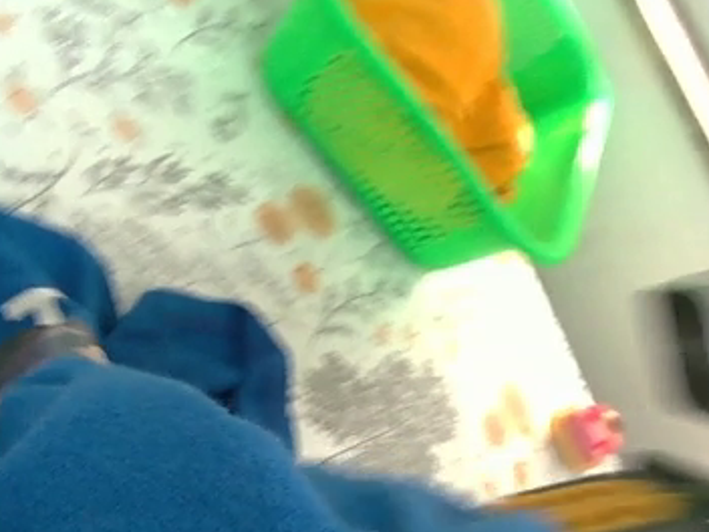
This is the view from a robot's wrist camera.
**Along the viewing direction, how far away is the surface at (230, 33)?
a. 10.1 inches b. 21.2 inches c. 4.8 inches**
b

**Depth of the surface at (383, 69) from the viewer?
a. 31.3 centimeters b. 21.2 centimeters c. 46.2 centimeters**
c

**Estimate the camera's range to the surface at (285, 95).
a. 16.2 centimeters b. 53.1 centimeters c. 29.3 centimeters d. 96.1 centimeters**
b

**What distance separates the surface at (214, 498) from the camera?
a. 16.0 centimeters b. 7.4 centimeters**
b

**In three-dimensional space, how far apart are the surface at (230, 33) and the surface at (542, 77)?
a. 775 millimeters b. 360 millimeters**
b

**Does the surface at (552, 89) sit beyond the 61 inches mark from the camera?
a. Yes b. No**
b

